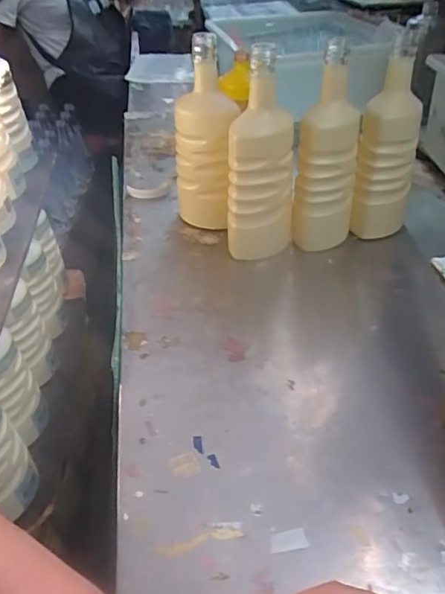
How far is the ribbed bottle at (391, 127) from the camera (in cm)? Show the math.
Edge pixels: (411, 18), (380, 238)
Actual span ~ 29.7 cm
Apparent span = sqrt((411 - 380)**2 + (238 - 18)**2) = 222 px
Focal length ~ 510 px
Depth = focal length * actual span / apparent span = 510 * 29.7 / 222 = 68.2 cm
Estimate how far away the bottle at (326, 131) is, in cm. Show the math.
Edge pixels: (338, 37), (318, 250)
Actual span ~ 28.3 cm
Apparent span = sqrt((338 - 318)**2 + (250 - 37)**2) = 214 px
Depth = focal length * actual span / apparent span = 510 * 28.3 / 214 = 67.4 cm
